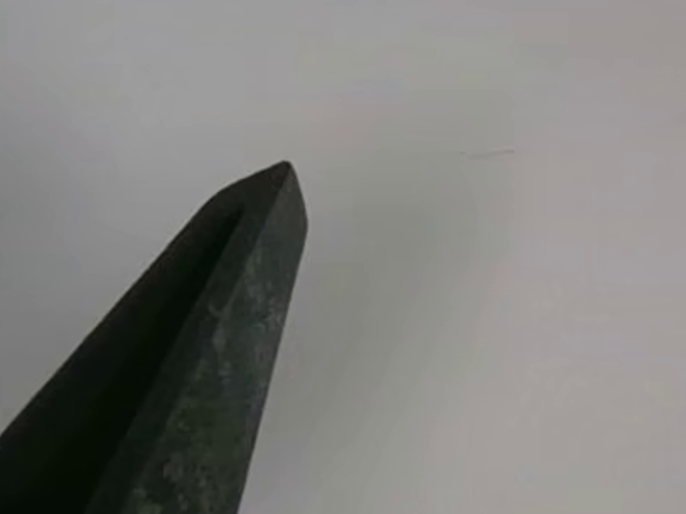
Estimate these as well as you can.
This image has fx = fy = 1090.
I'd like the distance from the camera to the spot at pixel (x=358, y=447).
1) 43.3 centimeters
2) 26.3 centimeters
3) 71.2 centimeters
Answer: 2) 26.3 centimeters
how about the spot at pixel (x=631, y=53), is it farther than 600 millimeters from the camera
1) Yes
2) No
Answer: 2) No
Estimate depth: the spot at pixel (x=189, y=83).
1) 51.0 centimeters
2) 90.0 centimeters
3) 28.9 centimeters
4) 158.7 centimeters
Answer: 3) 28.9 centimeters
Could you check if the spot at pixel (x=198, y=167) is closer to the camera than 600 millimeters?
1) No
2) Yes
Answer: 2) Yes
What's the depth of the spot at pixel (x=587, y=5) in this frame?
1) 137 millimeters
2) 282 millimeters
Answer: 2) 282 millimeters
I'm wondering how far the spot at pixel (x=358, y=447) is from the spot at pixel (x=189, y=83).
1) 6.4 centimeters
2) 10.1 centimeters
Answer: 2) 10.1 centimeters
